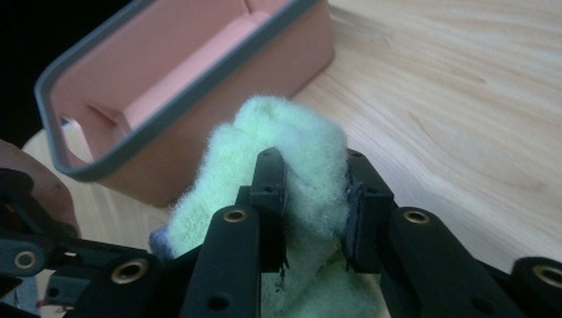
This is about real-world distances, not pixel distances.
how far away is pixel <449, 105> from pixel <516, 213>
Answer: 9.3 centimeters.
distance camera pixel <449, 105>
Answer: 22.9 centimeters.
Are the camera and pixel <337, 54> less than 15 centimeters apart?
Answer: No.
